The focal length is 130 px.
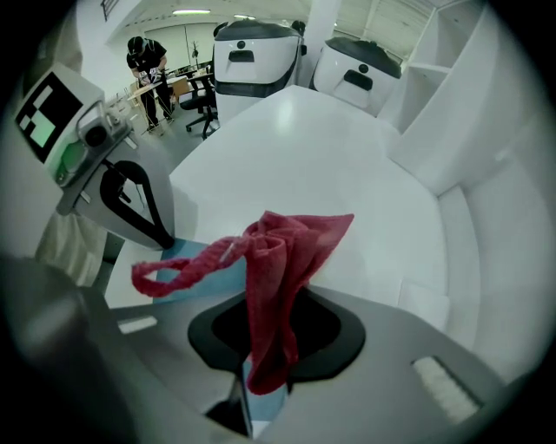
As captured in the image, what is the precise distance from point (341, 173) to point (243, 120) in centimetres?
21.9

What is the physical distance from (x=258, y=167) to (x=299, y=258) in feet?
0.465

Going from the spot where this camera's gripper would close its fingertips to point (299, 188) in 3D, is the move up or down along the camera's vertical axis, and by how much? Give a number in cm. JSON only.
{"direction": "up", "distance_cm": 9.3}

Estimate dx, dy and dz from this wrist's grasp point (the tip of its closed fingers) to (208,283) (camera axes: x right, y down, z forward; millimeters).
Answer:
(-64, 12, 6)

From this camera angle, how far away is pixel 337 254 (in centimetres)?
14.5

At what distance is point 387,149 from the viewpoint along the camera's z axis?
272 millimetres

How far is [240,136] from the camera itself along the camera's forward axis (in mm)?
202

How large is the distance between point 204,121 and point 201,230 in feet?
6.819

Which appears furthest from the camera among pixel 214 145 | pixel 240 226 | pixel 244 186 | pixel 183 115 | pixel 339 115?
pixel 183 115

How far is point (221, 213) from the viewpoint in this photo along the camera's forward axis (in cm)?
14.5

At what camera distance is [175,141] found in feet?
4.074

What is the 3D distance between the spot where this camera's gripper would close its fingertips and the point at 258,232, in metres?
0.042

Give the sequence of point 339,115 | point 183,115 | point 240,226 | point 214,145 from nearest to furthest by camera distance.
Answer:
1. point 240,226
2. point 214,145
3. point 339,115
4. point 183,115

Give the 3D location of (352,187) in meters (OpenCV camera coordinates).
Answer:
(0.112, -0.048, 0.190)

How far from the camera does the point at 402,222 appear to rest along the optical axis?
0.592ft

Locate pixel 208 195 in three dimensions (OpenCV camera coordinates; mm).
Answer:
(-92, -28, 151)

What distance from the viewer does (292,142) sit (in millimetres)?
211

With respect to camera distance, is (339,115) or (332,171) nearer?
(332,171)

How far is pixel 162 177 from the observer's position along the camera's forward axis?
94 millimetres

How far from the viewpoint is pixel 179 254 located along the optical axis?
11.6cm

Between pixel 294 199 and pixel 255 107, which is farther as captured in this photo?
pixel 255 107

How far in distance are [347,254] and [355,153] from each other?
210mm

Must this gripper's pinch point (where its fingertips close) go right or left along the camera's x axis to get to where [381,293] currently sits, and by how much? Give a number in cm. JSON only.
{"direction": "right", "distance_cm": 13.8}

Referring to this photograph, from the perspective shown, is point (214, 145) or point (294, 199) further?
point (214, 145)

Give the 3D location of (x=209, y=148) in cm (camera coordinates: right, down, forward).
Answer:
(-11.6, -11.3, 18.3)

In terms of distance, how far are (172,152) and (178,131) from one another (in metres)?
0.467
